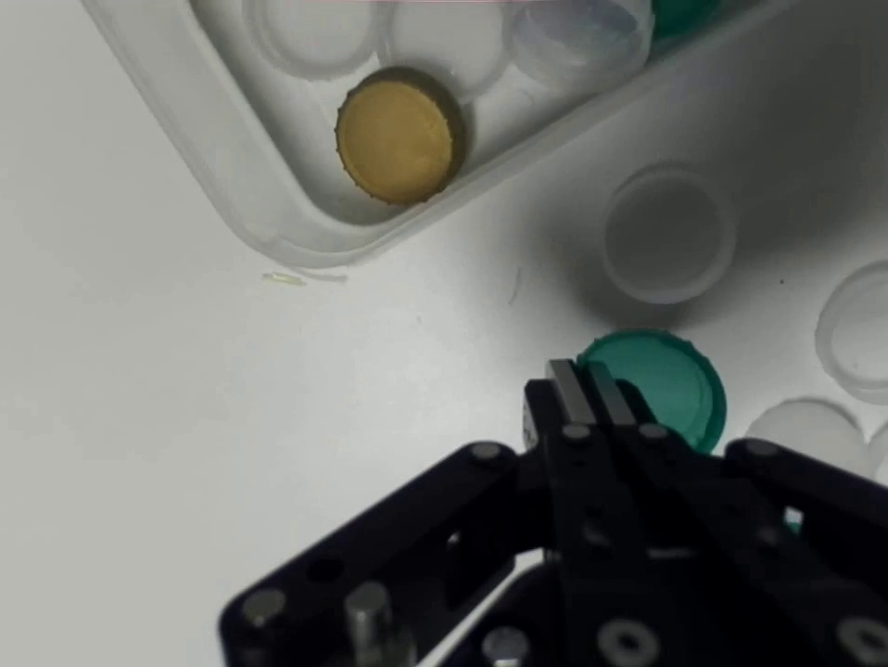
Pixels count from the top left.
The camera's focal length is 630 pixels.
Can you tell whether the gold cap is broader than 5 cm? No
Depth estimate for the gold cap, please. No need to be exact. 19 cm
